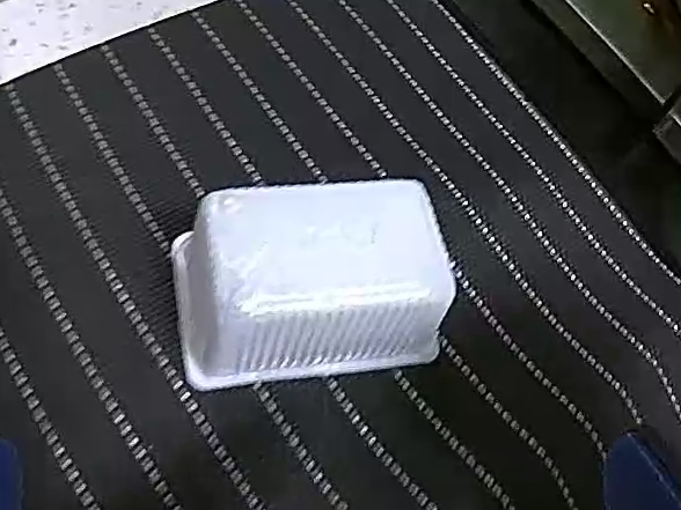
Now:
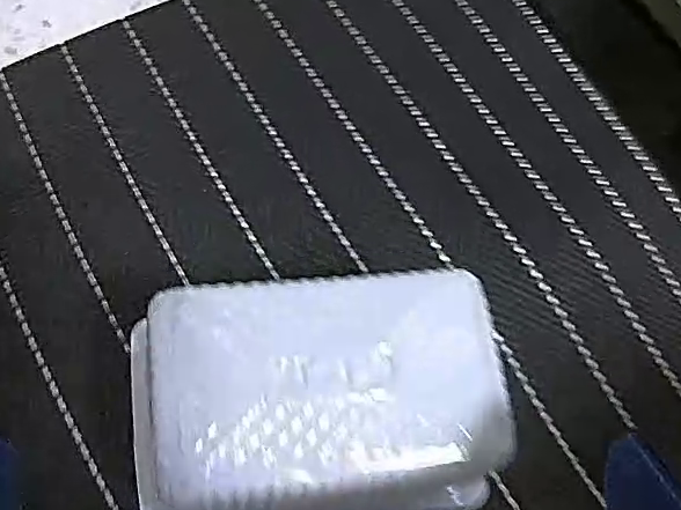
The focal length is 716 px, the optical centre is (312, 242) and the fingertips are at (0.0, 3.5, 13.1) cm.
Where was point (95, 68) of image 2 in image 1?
[130, 61]
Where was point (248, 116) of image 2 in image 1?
[249, 96]
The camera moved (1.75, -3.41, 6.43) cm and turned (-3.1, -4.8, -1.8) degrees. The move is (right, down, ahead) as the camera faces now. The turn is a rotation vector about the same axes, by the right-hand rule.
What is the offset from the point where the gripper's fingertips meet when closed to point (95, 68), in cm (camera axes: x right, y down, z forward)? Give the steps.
Match in image 1: (130, 61)
Lens distortion: significant, but it mostly cancels in the depth
Corrected for the turn = (130, 61) rotated by (3.1, 4.8, 1.8) degrees = (197, 18)
Parallax in x = 197 − 95 = 102 px
Pixels from centre = 197 − 312 = -115 px
Depth = (focal length × move right − pixels from centre × move ahead) / parallax = (716 × 1.75 − (-115) × 6.43) / 102 = (1253 − (-739.45)) / 102 = 1992.45 / 102 = 19.5 cm
Right of the camera ≈ -6.2 cm
Down from the camera ≈ -5.0 cm
From the fingertips = (right, down, depth) − fingertips = (-6.2, -5.0, 19.5) − (0.0, 3.5, 13.1) = (-6.2, -8.5, 6.4) cm
Would closing now pinch that exact spot? no
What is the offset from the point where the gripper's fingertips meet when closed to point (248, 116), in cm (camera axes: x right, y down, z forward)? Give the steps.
Match in image 1: (249, 96)
Lens distortion: small
Corrected for the turn = (249, 96) rotated by (3.1, 4.8, 1.8) degrees = (314, 55)
Parallax in x = 314 − 248 = 66 px
Pixels from centre = 314 − 312 = 2 px
Depth = (focal length × move right − pixels from centre × move ahead) / parallax = (716 × 1.75 − 2 × 6.43) / 66 = (1253 − 12.86) / 66 = 1240.14 / 66 = 18.8 cm
Right of the camera = (x − centre x) × depth / focal length = (248 − 312) × 18.8 / 716 = -1.7 cm
Down from the camera = (y − centre y) × depth / focal length = (116 − 242) × 18.8 / 716 = -3.3 cm
From the fingertips = (right, down, depth) − fingertips = (-1.7, -3.3, 18.8) − (0.0, 3.5, 13.1) = (-1.7, -6.8, 5.7) cm
Would closing now pinch that exact spot? no
